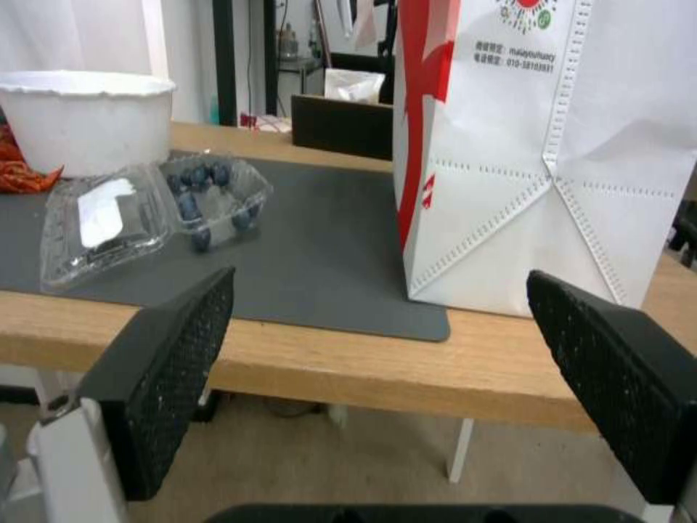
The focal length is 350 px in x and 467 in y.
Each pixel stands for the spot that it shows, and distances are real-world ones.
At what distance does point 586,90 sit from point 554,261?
99 mm

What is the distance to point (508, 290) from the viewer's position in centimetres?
29.6

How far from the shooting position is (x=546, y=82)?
0.806 ft

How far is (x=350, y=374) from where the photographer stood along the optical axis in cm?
23.9

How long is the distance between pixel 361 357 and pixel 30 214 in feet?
1.34

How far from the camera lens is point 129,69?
77.2 centimetres

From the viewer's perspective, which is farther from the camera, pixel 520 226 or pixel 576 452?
pixel 576 452

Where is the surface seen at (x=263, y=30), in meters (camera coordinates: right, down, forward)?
(-0.326, -0.672, 1.336)

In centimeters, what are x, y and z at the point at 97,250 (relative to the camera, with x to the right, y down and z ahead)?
(-22.5, -1.0, 31.3)

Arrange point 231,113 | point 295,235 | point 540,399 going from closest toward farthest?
point 540,399
point 295,235
point 231,113

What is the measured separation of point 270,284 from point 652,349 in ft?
0.92

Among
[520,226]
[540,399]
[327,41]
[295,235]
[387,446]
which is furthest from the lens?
[327,41]

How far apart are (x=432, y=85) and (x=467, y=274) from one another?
0.388 feet

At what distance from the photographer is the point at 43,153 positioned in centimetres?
46.4

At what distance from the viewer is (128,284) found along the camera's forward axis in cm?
30.7

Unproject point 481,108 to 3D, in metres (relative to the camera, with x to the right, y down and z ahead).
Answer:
(0.096, -0.085, 0.255)

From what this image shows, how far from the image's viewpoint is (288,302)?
0.30m

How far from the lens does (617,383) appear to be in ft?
0.26

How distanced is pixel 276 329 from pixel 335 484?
0.90 m

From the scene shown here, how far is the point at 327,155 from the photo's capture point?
70.0 cm

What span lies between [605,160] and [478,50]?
114 millimetres

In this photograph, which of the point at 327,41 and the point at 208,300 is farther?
the point at 327,41

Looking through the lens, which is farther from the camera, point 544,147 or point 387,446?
point 387,446
